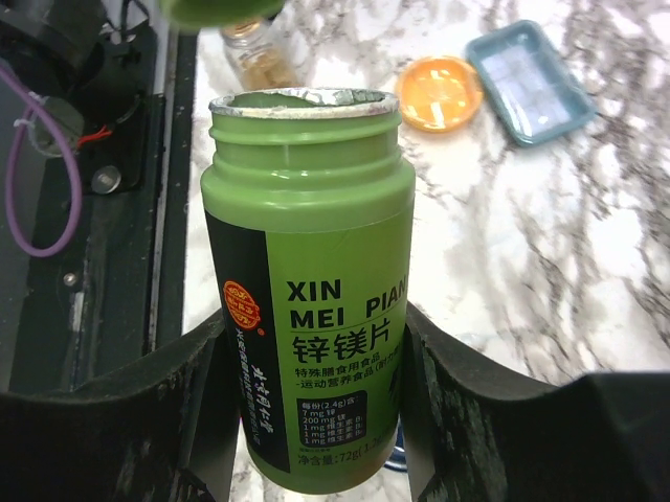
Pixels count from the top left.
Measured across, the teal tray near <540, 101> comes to 2.6 inches.
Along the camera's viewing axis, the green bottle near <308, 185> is 3.0 inches out.
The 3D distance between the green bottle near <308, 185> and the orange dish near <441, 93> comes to 13.1 inches.
